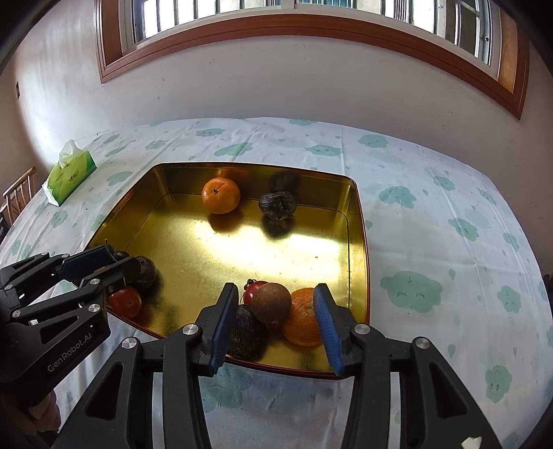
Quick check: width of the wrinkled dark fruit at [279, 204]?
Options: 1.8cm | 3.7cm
3.7cm
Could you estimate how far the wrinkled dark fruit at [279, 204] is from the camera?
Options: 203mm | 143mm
203mm
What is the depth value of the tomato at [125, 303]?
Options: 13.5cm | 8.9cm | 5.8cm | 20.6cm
13.5cm
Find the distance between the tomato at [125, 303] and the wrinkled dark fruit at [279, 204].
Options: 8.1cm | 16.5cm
16.5cm
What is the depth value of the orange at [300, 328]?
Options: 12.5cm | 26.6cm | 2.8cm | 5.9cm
12.5cm
